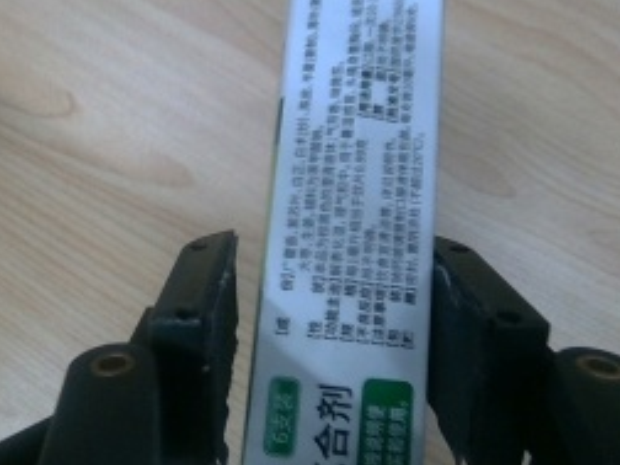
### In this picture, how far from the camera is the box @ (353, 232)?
The camera is 0.084 m from the box @ (353, 232).

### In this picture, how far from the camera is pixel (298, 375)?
The camera is 0.077 m from pixel (298, 375).

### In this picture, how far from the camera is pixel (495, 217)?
The camera is 0.190 m from pixel (495, 217).

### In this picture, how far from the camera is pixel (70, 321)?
The camera is 0.169 m from pixel (70, 321).

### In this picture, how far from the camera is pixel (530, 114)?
The camera is 0.200 m from pixel (530, 114).

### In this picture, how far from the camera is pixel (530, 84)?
The camera is 0.203 m from pixel (530, 84).

